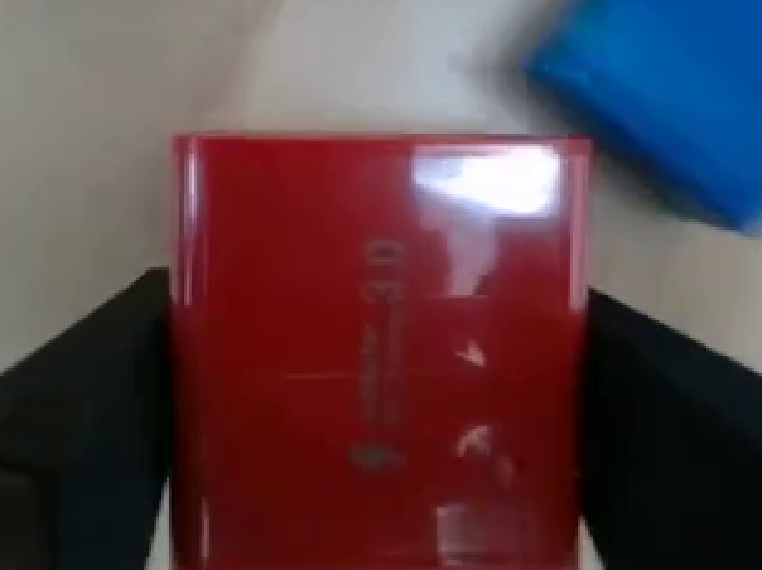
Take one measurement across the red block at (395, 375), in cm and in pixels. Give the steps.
Actual size ≈ 4.2 cm
Edge pixels: (175, 375), (579, 375)
Size in the image = 579 − 175 = 404 px
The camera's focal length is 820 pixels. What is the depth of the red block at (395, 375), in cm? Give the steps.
Distance = focal length × actual size / size in the image = 820 × 4.2 / 404 = 8.5 cm
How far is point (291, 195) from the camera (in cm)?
8.5
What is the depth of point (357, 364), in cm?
8.5
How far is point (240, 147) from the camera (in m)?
0.085
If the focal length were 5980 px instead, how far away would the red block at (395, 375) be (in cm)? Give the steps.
Distance = focal length × actual size / size in the image = 5980 × 4.2 / 404 = 62.2 cm
